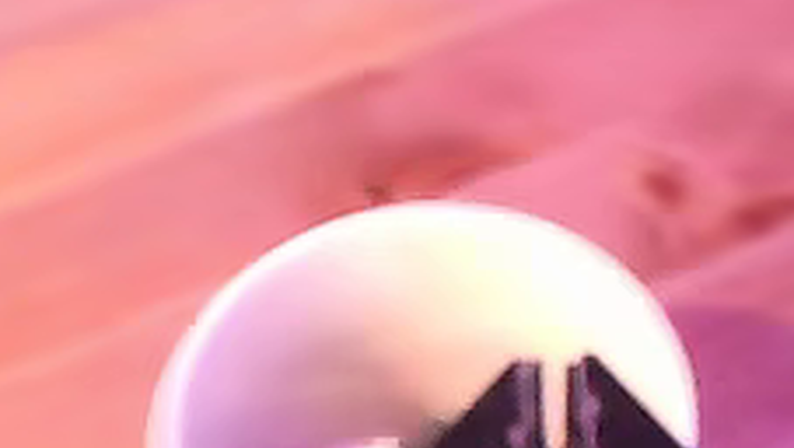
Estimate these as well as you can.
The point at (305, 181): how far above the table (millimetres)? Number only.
0
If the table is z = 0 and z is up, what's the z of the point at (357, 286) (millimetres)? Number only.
65
